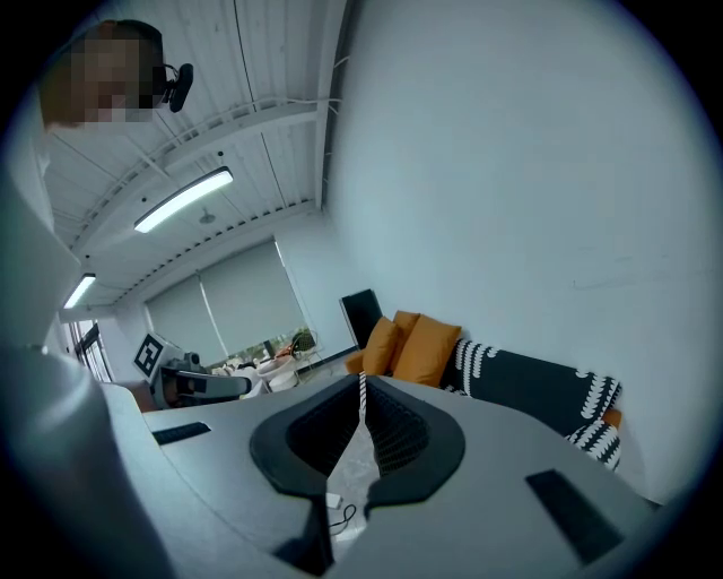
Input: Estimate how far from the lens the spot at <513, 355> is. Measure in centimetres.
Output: It's roughly 55.7 centimetres from the lens.
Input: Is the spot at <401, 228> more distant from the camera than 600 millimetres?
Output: yes
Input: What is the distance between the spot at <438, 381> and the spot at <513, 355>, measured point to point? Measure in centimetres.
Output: They're about 42.9 centimetres apart.
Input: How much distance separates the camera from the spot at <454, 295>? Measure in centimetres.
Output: The spot at <454, 295> sits about 84.7 centimetres away.
